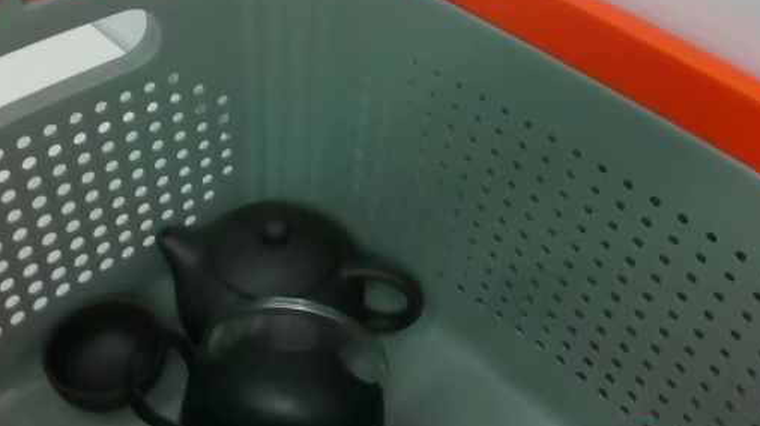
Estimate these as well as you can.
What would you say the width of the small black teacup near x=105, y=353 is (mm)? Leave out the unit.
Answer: 49
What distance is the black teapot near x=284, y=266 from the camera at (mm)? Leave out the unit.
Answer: 379
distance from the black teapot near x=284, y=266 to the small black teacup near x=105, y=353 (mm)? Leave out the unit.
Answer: 85
